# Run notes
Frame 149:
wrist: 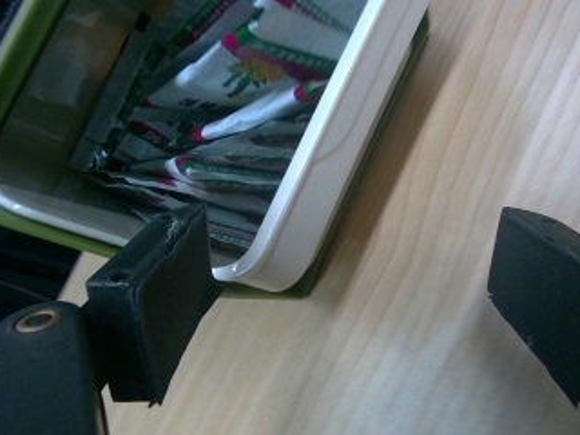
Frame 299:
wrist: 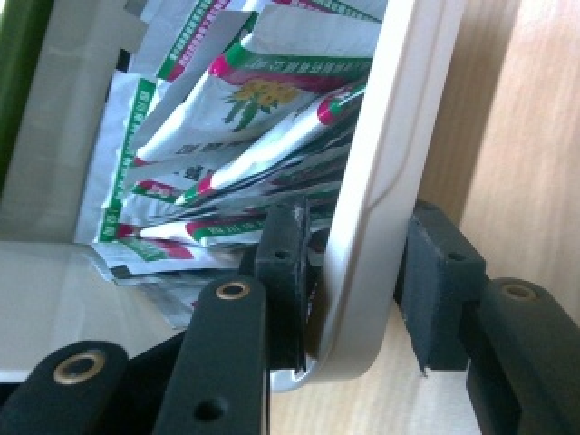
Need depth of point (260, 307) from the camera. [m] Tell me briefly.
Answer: The distance between the lens and point (260, 307) is 0.069 m.
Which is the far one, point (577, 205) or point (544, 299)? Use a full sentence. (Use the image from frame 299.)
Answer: Of point (577, 205) and point (544, 299), the more distant from the viewpoint is point (577, 205).
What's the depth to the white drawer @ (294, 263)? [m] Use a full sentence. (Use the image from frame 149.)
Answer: The z-distance from the camera to the white drawer @ (294, 263) is 0.121 m.
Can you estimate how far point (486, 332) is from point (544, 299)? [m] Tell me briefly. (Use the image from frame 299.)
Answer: distance from point (544, 299) to point (486, 332) is roughly 0.012 m
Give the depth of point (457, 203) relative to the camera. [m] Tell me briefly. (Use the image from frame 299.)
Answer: The photo places point (457, 203) at a depth of 0.123 m.
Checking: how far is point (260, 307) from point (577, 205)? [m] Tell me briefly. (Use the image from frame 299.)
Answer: The distance from point (260, 307) to point (577, 205) is 0.083 m.
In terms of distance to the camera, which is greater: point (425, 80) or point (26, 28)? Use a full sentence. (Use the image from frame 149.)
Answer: Of point (425, 80) and point (26, 28), the camera is farther from point (425, 80).
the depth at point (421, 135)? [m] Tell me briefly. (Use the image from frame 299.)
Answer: The camera is separated from point (421, 135) by 0.086 m.
